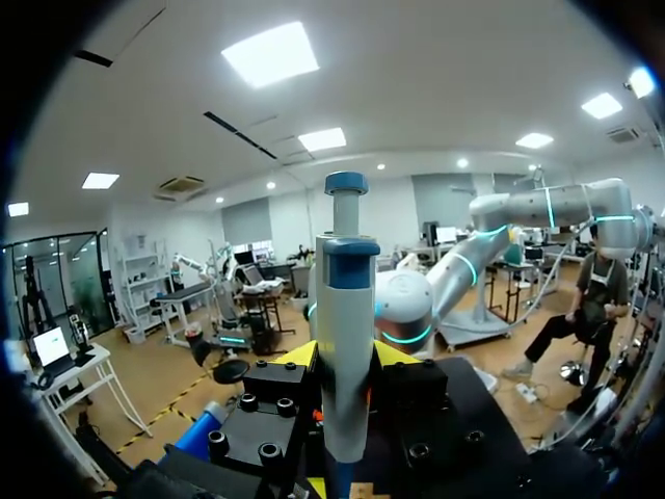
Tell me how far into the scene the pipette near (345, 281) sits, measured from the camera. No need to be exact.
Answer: Around 0.1 m
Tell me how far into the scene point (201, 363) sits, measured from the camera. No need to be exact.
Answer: Around 1.2 m
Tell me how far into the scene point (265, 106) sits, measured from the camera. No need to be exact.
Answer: Around 1.7 m
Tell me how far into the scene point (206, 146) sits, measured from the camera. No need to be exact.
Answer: Around 2.1 m
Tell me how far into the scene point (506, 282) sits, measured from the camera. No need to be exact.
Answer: Around 3.5 m
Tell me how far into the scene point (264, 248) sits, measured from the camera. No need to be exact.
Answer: Around 5.6 m
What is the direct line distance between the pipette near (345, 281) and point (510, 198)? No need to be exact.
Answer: Around 0.6 m
